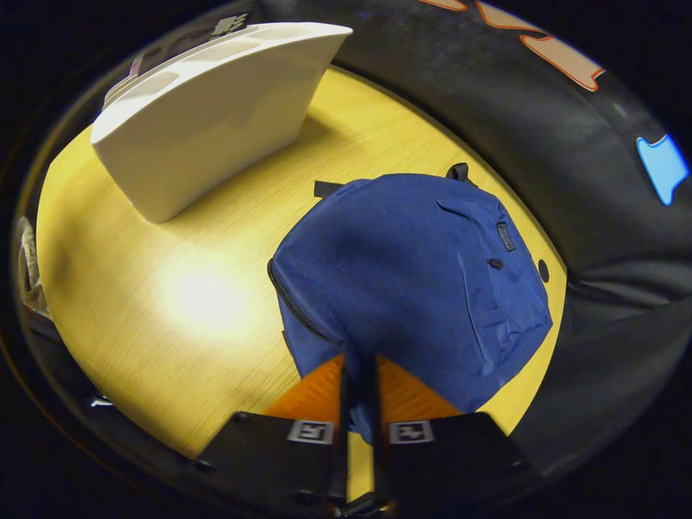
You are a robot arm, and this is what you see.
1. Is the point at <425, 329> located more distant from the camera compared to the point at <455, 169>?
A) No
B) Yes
A)
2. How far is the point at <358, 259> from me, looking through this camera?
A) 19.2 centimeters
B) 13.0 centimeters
A)
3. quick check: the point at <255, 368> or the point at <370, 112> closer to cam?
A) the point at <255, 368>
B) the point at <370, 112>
A)
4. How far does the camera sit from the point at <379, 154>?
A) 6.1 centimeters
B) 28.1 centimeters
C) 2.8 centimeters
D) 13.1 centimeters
B)
